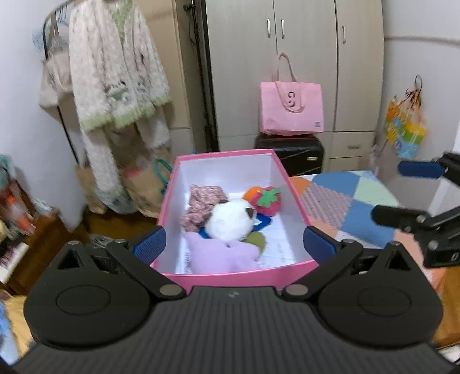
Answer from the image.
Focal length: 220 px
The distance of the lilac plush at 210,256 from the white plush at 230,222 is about 5.9 centimeters.
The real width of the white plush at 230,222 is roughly 6.7 centimeters.
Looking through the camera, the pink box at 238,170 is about 46.4 centimeters away.
